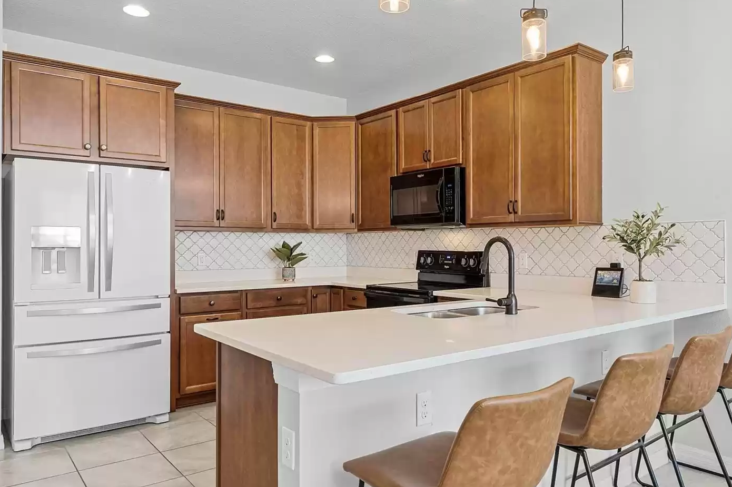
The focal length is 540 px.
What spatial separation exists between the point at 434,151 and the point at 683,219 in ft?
5.87

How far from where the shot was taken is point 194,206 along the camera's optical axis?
4293mm

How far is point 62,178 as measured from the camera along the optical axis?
11.0 ft

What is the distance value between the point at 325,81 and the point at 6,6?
238 cm

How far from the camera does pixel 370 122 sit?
4773 millimetres

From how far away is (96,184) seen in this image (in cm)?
344

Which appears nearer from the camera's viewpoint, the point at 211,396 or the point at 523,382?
the point at 523,382

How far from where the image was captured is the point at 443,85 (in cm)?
451

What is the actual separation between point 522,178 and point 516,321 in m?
1.60

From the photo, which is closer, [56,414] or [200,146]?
[56,414]

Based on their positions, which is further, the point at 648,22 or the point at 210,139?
the point at 210,139

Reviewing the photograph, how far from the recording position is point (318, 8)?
11.0ft

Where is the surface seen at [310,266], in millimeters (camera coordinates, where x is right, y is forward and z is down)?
(-531, 5289, 222)

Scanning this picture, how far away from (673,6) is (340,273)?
11.8 ft

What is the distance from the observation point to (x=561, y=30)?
11.8ft

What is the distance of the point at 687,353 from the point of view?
2024 millimetres

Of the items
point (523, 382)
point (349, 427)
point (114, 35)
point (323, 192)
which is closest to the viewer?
point (349, 427)

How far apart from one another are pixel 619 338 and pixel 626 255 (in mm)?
733

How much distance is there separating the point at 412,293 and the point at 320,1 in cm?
199

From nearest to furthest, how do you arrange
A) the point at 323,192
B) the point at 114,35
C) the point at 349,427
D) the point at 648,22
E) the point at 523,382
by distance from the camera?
the point at 349,427
the point at 523,382
the point at 648,22
the point at 114,35
the point at 323,192

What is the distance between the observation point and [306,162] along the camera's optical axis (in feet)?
16.0

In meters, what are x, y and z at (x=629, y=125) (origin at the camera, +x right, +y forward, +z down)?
(1.60, 3.25, -0.71)

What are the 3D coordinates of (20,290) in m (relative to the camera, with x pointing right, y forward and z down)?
(-2.01, 3.22, 0.27)
